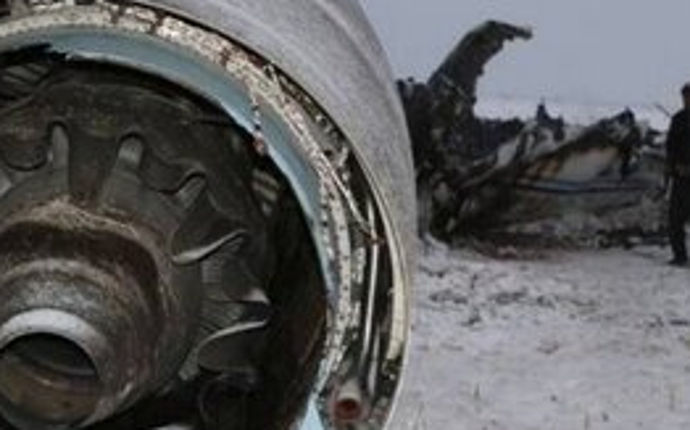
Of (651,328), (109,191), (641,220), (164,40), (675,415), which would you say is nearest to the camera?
(164,40)

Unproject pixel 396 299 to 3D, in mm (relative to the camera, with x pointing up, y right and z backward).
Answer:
(-293, 176, -4973)

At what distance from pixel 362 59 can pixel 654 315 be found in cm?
621

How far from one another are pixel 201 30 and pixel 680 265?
376 inches

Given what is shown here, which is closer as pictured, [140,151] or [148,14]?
[148,14]

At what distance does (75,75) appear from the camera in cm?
610

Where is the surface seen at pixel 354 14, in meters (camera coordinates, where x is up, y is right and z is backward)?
(0.90, 0.04, -6.34)

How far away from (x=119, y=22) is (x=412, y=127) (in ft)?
30.7

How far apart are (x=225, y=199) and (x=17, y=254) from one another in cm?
104

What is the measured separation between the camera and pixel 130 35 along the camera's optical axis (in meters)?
4.72

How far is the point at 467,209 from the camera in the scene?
14178 mm

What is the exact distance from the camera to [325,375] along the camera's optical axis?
505cm

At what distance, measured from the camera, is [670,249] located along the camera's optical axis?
1452 centimetres

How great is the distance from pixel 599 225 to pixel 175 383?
8.98 m

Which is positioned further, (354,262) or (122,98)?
(122,98)

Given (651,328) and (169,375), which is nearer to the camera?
(169,375)

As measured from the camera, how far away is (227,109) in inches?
193

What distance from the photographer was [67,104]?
5927 millimetres

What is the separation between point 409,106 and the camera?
1411 centimetres

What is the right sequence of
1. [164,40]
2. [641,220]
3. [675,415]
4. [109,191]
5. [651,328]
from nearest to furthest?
[164,40] < [109,191] < [675,415] < [651,328] < [641,220]

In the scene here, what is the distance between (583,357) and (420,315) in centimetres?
137

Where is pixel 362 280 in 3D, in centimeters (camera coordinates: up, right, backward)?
(-23, 6, -501)

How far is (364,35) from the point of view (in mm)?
6147
